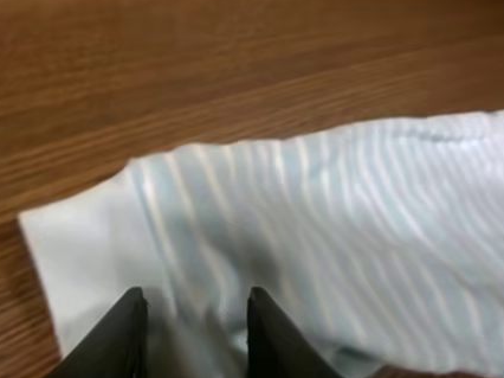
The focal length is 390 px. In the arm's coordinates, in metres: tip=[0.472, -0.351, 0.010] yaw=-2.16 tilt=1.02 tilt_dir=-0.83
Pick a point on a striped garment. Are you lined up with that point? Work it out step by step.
Striped garment: at (395, 220)
Where the gripper would land if lowered straight down: (173, 317)
Offset right in the picture ≈ 0.096 m
Offset up in the picture ≈ 0.044 m
Picture right, in the arm's axes = (cos(yaw), sin(yaw)) = (cos(-2.16), sin(-2.16)) = (-0.556, -0.831)
Picture up, in the arm's axes = (-sin(yaw), cos(yaw)) = (0.831, -0.556)
Move = offset right × picture right + offset up × picture up = 0.096 × (-0.556, -0.831) + 0.044 × (0.831, -0.556) = (-0.017, -0.104) m
Target = tip + move = (0.472, -0.351) + (-0.017, -0.104) = (0.455, -0.455) m
Distance to move = √((-0.017)² + (-0.104)²) = 0.105 m
Lined up (within 0.02 m)? 0.105 ≥ 0.02, so no
